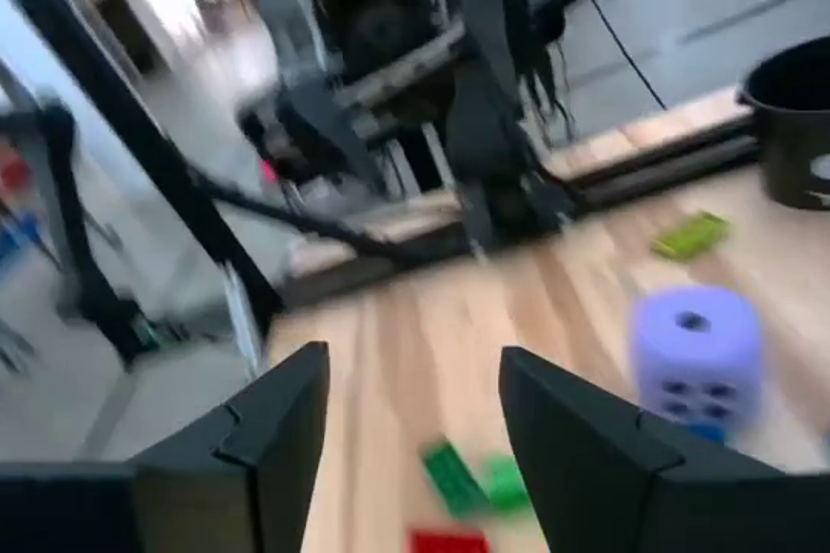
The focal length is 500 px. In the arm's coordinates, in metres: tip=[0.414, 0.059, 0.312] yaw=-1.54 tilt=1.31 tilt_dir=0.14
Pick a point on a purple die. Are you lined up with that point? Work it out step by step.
Purple die: at (695, 361)
Where the gripper would land, going straight down: below the image
Offset right in the image ≈ 0.131 m
Offset up in the image ≈ 0.162 m
Image right, in the arm's axes = (cos(yaw), sin(yaw)) = (cos(-1.54), sin(-1.54)) = (0.031, -1.000)
Image up, in the arm's axes = (-sin(yaw), cos(yaw)) = (1.000, 0.031)
Move = offset right * image right + offset up * image up = 0.131 * (0.031, -1.000) + 0.162 * (1.000, 0.031) = (0.166, -0.126) m
Target = tip + move = (0.414, 0.059) + (0.166, -0.126) = (0.580, -0.067) m
Length of the move = sqrt(0.166^2 + (-0.126)^2) = 0.208 m
Lined up (within 0.02 m)? 0.208 >= 0.02, so no
